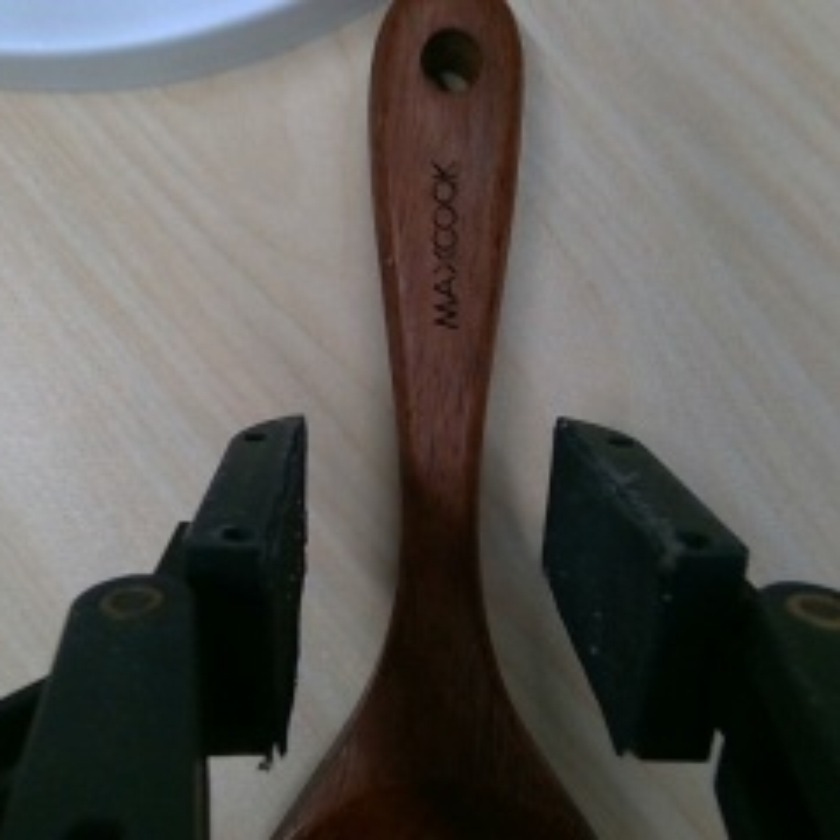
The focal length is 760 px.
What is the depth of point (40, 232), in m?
0.132
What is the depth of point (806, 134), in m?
0.126
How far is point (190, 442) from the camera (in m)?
0.130
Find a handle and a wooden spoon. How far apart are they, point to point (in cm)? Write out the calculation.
Handle: at (449, 57), depth ≈ 12.0 cm
Wooden spoon: at (432, 771), depth ≈ 11.1 cm
Gap across the image ≈ 10.9 cm
Depth gap = 12.0 - 11.1 = 0.9 cm
Straight-line distance = sqrt(gap across the image^2 + depth gap^2) = sqrt(10.9^2 + 0.9^2) = 10.9 cm
